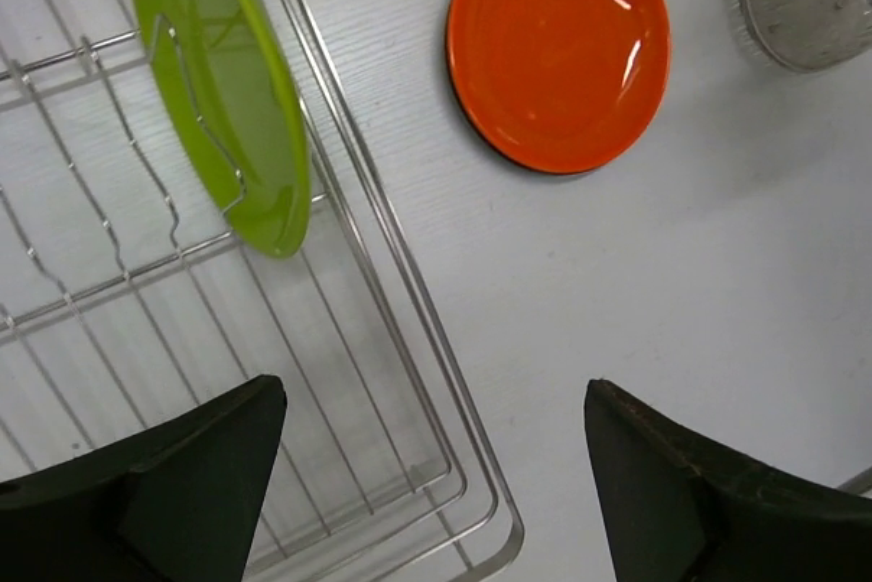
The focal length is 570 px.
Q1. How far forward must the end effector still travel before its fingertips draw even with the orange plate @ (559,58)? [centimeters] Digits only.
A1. 28.3

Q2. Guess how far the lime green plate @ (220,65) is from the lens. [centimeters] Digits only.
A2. 22.4

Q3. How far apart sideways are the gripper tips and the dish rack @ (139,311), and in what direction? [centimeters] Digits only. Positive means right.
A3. -17.5

